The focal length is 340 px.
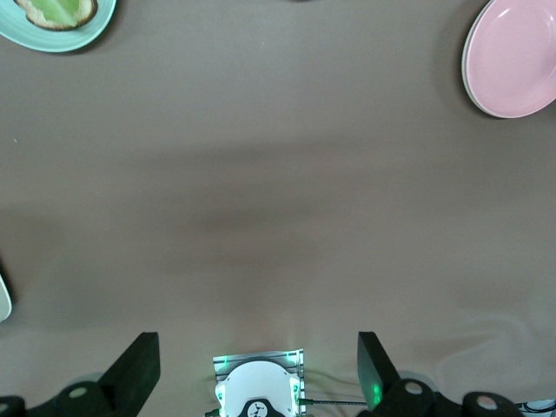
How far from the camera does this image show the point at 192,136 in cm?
53.5

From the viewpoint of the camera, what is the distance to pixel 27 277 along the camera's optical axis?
604 millimetres

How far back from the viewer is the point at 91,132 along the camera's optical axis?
519 mm

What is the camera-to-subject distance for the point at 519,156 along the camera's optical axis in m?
0.60

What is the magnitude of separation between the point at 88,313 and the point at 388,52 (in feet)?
2.32

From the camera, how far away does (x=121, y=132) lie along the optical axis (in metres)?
0.52

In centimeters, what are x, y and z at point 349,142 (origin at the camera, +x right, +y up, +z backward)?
(11.5, 11.6, -56.3)

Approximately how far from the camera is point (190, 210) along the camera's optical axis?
582 mm

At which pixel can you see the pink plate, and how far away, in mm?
(512, 56), 523 mm

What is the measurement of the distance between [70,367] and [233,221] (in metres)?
0.47

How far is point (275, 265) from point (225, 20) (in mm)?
415

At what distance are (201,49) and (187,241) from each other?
1.041 feet

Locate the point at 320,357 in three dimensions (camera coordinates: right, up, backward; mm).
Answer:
(87, -321, -742)

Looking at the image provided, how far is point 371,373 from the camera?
0.12 m

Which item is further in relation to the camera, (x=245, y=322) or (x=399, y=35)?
(x=245, y=322)

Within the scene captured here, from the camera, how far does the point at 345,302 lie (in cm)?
68.9

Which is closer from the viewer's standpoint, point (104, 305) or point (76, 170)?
point (76, 170)

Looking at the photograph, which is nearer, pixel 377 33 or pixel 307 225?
pixel 377 33
